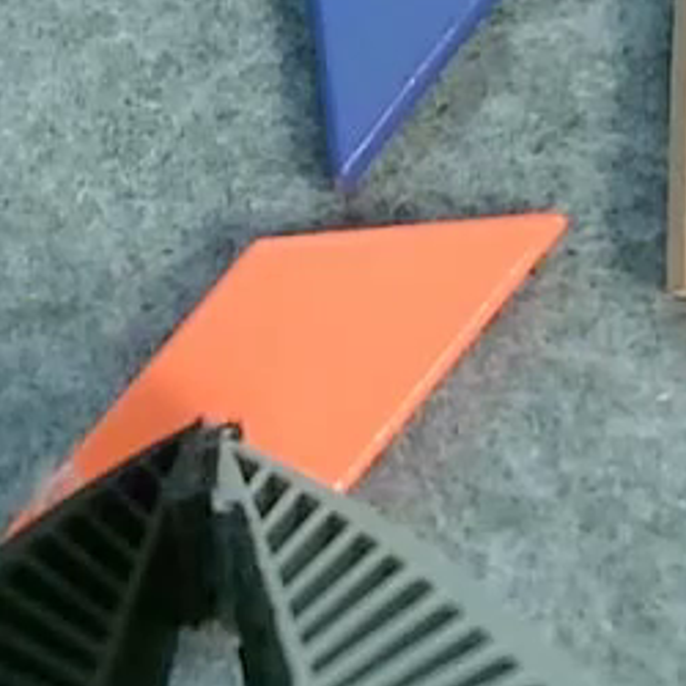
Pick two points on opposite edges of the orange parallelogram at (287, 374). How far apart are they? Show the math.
Real span ≈ 2.5 cm
Edges: (202, 301), (379, 452)
Span in pixels = sqrt((379 - 202)^2 + (452 - 301)^2) = 233 px
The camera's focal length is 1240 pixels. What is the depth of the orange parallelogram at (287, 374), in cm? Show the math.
Distance from the camera = focal length * real span / span in pixels = 1240 * 2.5 / 233 = 13.3 cm
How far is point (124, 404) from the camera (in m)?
0.13
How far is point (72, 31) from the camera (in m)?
0.15
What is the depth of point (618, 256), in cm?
13.9
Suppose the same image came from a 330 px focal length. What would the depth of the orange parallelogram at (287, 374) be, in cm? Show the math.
Distance from the camera = focal length * real span / span in pixels = 330 * 2.5 / 233 = 3.5 cm
